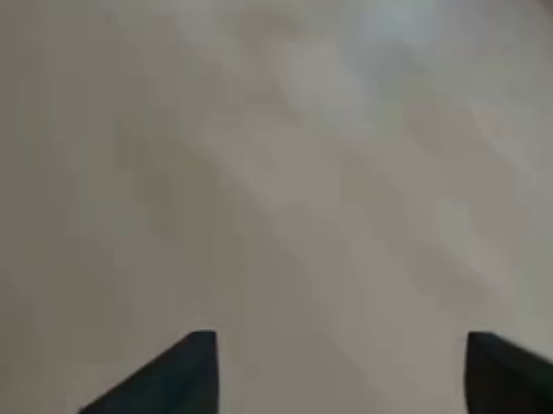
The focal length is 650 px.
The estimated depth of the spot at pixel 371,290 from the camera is 26.8 centimetres.
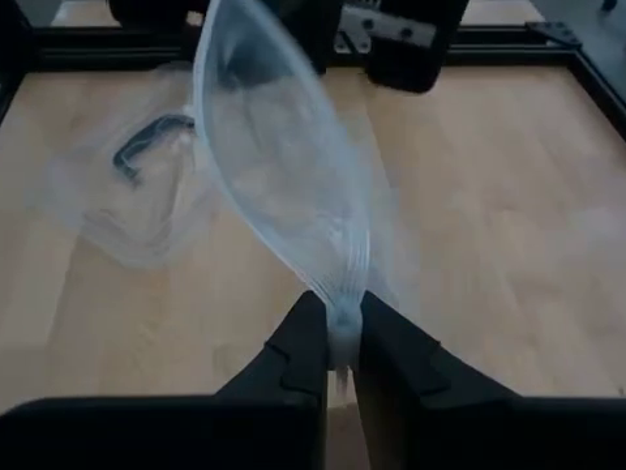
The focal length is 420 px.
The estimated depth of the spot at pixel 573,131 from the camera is 51.2 centimetres.
